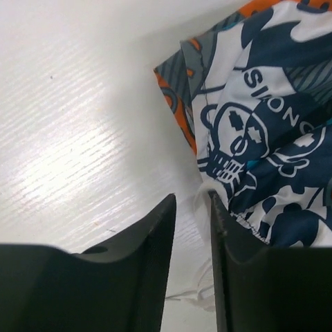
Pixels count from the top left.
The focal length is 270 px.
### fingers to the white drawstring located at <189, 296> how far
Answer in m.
0.115

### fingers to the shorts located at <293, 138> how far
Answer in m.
0.089

